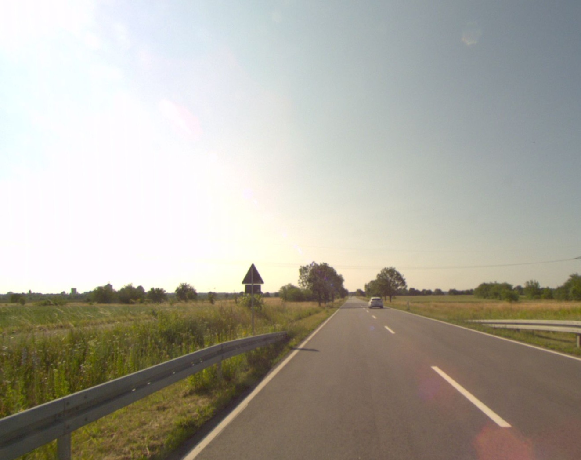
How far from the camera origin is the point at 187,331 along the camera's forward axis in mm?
12605

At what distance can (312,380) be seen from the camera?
7722mm

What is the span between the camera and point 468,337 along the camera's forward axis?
44.3ft

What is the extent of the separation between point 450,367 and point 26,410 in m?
7.60

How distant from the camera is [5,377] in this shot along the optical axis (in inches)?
236

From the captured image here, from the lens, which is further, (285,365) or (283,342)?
(283,342)

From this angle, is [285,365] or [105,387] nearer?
[105,387]

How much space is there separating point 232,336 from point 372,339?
17.8ft

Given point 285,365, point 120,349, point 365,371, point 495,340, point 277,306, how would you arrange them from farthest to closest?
1. point 277,306
2. point 495,340
3. point 285,365
4. point 120,349
5. point 365,371

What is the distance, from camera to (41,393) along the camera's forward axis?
6296 millimetres

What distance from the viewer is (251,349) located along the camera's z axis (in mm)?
9639

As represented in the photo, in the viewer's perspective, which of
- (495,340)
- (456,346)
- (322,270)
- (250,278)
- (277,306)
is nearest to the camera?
(456,346)

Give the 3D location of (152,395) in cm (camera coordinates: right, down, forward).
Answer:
(-164, 199, 484)

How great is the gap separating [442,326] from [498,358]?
32.3ft

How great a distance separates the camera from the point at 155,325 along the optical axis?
11905 millimetres

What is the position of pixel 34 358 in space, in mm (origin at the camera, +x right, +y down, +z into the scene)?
(-4229, 2192, 7106)

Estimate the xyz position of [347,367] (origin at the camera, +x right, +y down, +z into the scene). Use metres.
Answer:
(1.36, 3.23, 8.96)

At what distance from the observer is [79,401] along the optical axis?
648 cm

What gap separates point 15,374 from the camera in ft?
21.6

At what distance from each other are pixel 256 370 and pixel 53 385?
12.6ft

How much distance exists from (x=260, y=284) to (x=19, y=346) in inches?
315

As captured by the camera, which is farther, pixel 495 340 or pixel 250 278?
pixel 250 278

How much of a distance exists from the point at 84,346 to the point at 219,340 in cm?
683
